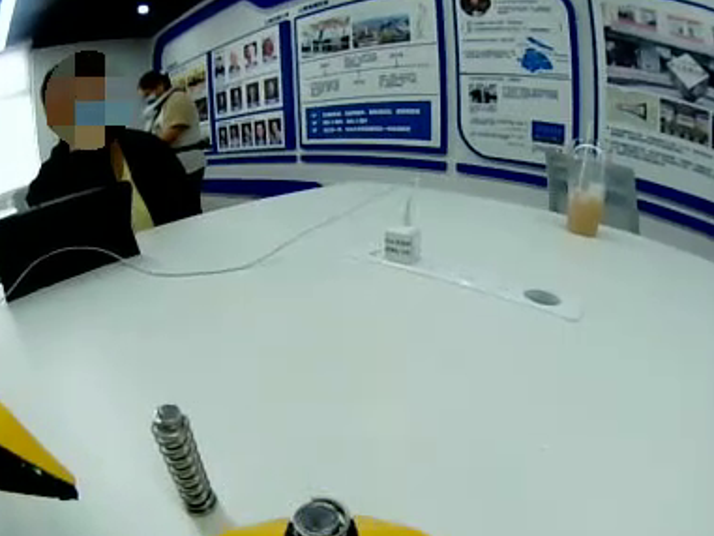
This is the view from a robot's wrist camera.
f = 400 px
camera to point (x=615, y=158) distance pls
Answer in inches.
About 63.4 in
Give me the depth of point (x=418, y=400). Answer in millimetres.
About 227 mm
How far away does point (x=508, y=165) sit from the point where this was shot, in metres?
About 2.015 m
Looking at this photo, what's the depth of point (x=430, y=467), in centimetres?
About 17.5 cm
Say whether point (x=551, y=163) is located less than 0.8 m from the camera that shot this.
No
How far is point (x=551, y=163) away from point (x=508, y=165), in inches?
About 28.1 in
